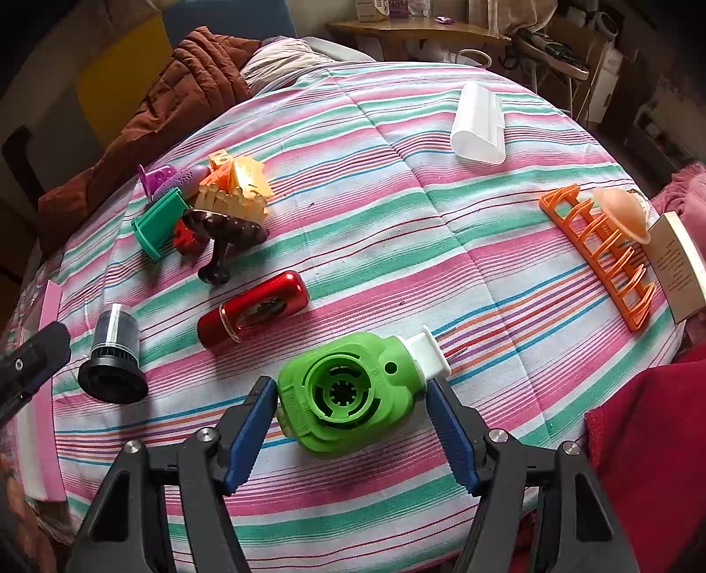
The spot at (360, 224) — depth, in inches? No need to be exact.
about 7 in
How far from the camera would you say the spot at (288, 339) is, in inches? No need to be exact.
about 6 in
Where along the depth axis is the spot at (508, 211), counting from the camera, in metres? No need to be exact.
about 0.18 m
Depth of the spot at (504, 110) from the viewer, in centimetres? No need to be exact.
about 24 cm
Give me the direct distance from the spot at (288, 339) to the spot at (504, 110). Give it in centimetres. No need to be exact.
about 38 cm
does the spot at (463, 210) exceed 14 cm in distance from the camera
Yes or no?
yes
